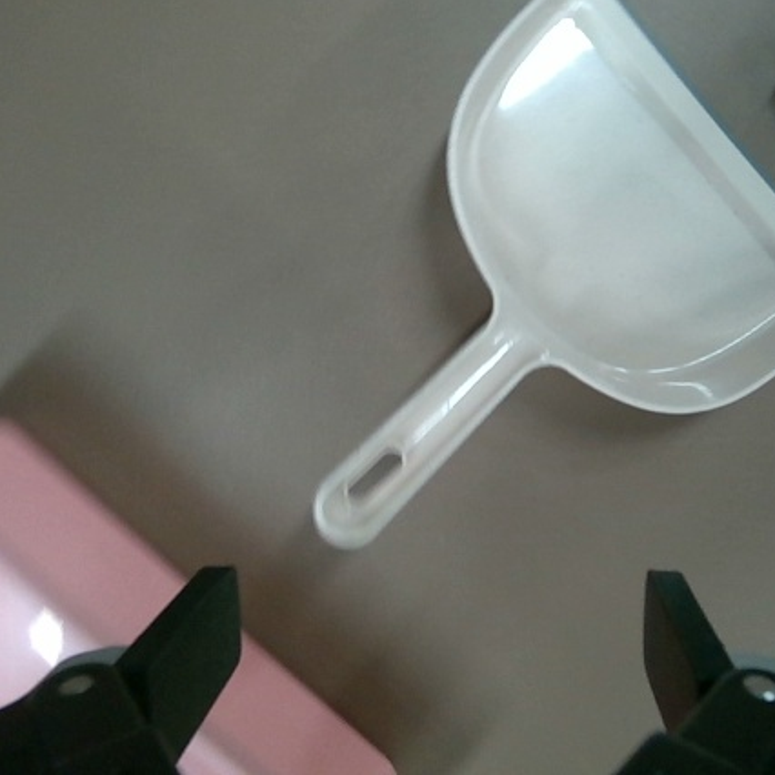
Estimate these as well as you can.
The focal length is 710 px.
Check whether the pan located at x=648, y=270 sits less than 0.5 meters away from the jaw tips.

Yes

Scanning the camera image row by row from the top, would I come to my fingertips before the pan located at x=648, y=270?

No

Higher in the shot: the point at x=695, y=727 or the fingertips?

The fingertips

